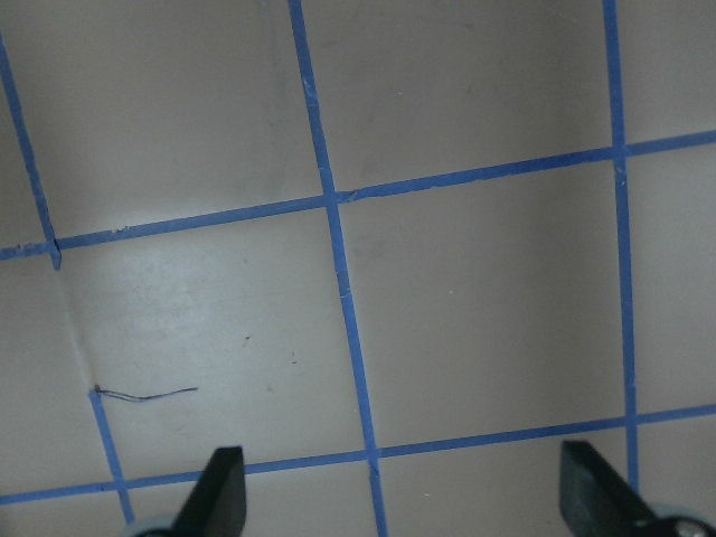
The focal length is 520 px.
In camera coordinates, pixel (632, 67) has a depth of 40.9 centimeters.
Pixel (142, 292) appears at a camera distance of 46.1 centimeters.
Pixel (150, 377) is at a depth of 48.0 centimeters.
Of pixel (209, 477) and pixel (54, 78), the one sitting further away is pixel (54, 78).
